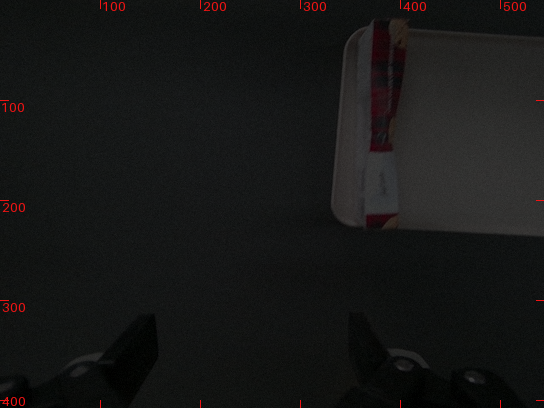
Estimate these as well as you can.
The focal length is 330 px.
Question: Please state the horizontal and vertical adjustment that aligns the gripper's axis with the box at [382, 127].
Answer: Right: 5.6 inches; up: 4.3 inches.

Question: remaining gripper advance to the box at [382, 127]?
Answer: Approx. 10.0 inches.

